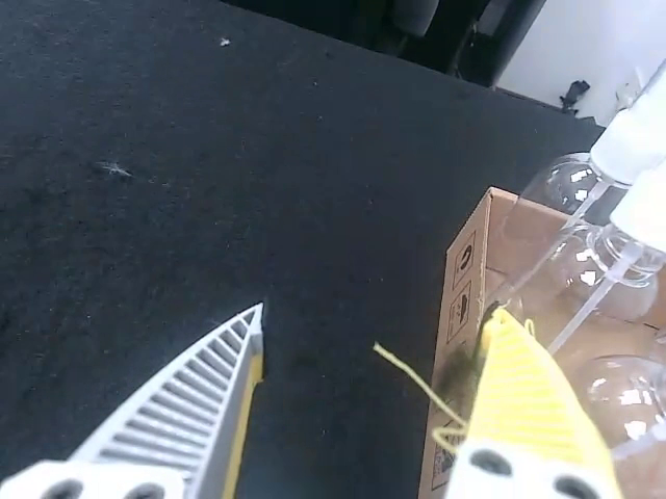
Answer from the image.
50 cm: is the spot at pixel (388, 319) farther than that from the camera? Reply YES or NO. NO
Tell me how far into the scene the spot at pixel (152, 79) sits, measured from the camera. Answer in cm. 30.1 cm
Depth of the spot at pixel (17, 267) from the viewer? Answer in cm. 20.4 cm
